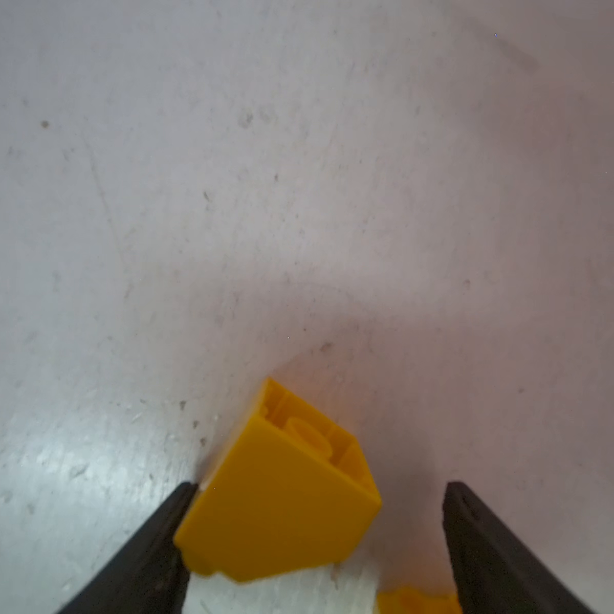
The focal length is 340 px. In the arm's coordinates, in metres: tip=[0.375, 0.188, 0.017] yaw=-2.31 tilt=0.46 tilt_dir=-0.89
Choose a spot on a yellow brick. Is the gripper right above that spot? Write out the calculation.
Yellow brick: pixel (281, 495)
Spot straight below the gripper: (321, 502)
Gap right in the picture ≈ -0.011 m
Gap up in the picture ≈ 0.015 m
Picture right, in the arm's axes = (cos(yaw), sin(yaw)) = (cos(-2.31), sin(-2.31)) = (-0.674, -0.739)
Picture up, in the arm's axes = (-sin(yaw), cos(yaw)) = (0.739, -0.674)
Move = gap right * picture right + gap up * picture up = -0.011 * (-0.674, -0.739) + 0.015 * (0.739, -0.674) = (0.018, -0.002) m
New position = tip + move = (0.375, 0.188) + (0.018, -0.002) = (0.393, 0.186) m
Length of the move = sqrt(0.018^2 + (-0.002)^2) = 0.018 m
Lined up (within 0.02 m)? 0.018 < 0.02, so yes
